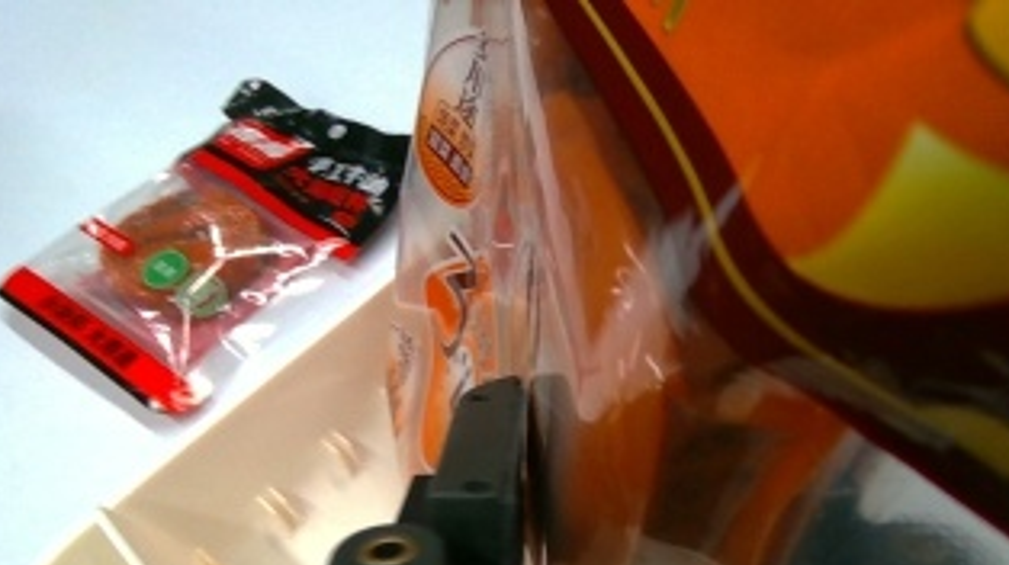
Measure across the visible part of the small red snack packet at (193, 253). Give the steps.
Actual size ≈ 15.1 cm
Opposite edges: (88, 355), (336, 117)
Size in pixels = √((336 - 88)² + (355 - 117)²) = 344 px
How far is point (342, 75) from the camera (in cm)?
37.4
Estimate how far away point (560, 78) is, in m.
0.07
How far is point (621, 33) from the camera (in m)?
0.06
